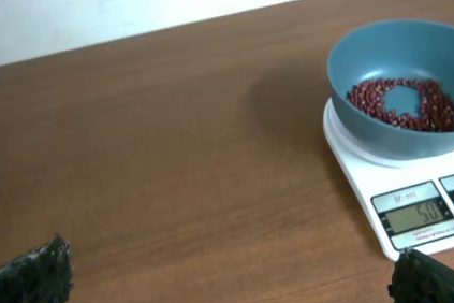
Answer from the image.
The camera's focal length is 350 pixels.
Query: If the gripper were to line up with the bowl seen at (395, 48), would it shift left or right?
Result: Right!
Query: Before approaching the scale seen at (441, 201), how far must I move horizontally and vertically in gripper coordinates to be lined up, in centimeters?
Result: Shift 19.8cm to the right and 12.8cm down.
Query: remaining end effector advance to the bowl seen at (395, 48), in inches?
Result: Estimated 13.5in.
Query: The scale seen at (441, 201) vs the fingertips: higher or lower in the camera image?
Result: The scale seen at (441, 201) is higher in the camera image.
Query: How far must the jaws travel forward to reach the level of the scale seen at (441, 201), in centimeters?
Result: Close to 20.6cm.
